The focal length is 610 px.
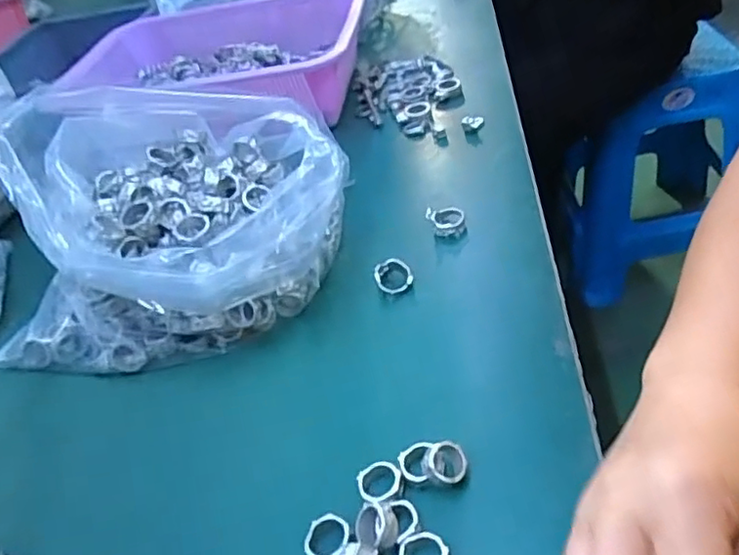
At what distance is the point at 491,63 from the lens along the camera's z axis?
0.618 m

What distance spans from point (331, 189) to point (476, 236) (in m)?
0.112

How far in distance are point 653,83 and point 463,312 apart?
82.5 cm

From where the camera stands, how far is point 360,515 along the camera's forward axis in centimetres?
29.1

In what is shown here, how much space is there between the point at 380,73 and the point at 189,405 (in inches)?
16.61

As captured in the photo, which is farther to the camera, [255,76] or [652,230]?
[652,230]

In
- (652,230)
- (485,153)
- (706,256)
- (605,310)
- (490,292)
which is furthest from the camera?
(605,310)

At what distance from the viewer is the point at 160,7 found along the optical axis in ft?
2.621

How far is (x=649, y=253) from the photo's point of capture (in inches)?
46.22

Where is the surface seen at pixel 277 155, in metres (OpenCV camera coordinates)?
(-0.064, -0.089, 0.464)

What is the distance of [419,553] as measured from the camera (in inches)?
10.98

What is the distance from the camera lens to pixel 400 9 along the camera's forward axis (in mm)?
810

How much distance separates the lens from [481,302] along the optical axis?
396 millimetres

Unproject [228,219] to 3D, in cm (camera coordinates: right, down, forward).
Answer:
(-8.7, -3.8, 41.4)

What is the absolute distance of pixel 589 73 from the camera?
0.993 metres

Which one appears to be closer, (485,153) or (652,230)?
(485,153)

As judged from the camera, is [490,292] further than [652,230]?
No

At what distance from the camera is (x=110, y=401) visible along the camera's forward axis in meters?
0.419

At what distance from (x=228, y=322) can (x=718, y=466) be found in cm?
29.7

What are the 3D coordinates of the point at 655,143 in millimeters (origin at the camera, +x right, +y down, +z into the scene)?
(693, -325, 1397)

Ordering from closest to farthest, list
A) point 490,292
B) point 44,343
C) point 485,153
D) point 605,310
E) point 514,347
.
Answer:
point 514,347
point 490,292
point 44,343
point 485,153
point 605,310

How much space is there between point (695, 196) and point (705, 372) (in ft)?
4.872

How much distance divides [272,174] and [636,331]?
3.378ft
